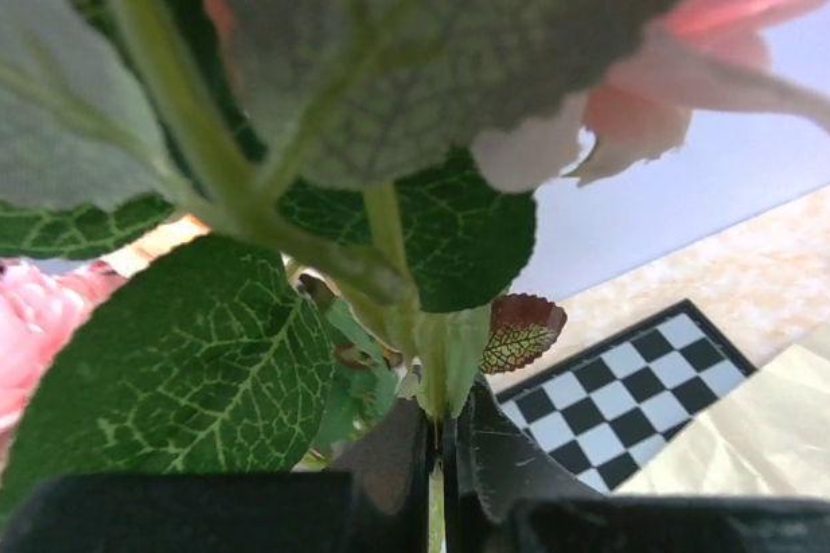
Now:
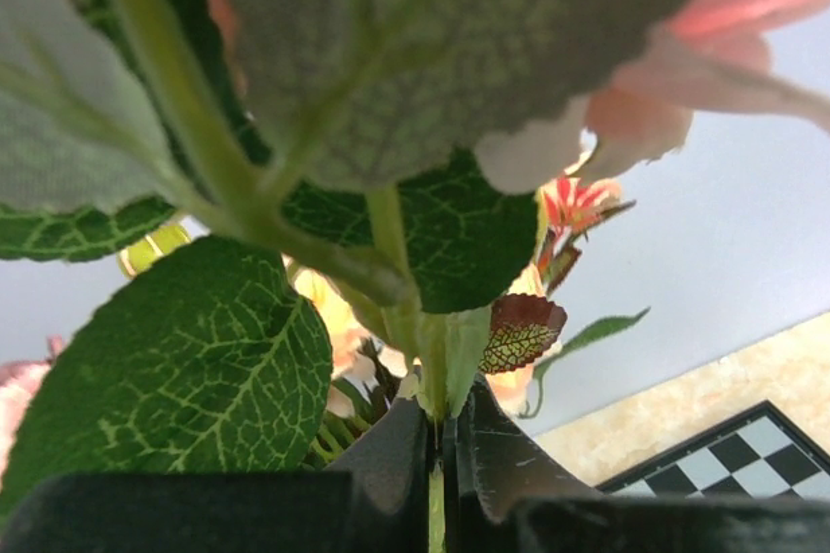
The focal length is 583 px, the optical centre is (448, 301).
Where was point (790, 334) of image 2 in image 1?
[717, 238]
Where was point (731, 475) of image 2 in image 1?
[647, 365]
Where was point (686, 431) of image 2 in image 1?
[614, 327]
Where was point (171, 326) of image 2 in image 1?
moved
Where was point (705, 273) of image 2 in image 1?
[633, 181]
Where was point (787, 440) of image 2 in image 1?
[700, 334]
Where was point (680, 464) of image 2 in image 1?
[603, 357]
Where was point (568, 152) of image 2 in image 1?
on the gripper
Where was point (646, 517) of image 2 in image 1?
on the gripper
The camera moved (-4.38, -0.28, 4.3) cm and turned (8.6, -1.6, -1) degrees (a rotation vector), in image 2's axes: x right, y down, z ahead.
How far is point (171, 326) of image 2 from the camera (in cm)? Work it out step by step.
In image 1: it moved, so can't triangulate
Depth by eye ≈ 10.0 cm
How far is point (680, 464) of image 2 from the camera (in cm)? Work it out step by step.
In image 1: (603, 357)
Lens distortion: small
With the camera's turn undone = (603, 357) rotated by (-8.6, 1.6, 1) degrees = (623, 451)
Parallax in x = 623 − 680 = -57 px
Pixels from centre = 623 − 448 = 175 px
Depth = (focal length × move right − pixels from centre × move ahead) / parallax = (583 × (-4.38) − 175 × 4.3) / (-57) = (-2553.54 − 752.5) / (-57) = -3306.04 / (-57) = 58.0 cm
